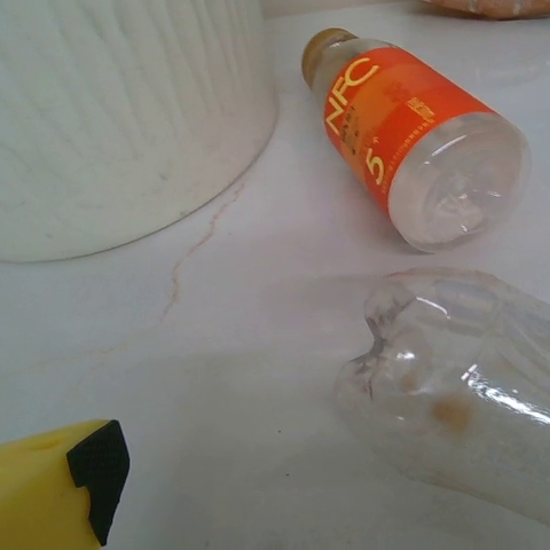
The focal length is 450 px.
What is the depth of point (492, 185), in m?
0.18
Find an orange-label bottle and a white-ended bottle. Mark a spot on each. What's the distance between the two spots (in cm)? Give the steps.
Orange-label bottle: at (387, 100), depth ≈ 17.8 cm
White-ended bottle: at (440, 160), depth ≈ 16.4 cm
Gap across the image ≈ 3.3 cm
Depth gap = 17.8 - 16.4 = 1.4 cm
Straight-line distance = sqrt(gap across the image^2 + depth gap^2) = sqrt(3.3^2 + 1.4^2) = 3.6 cm
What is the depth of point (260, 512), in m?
0.14
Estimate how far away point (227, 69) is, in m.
0.18
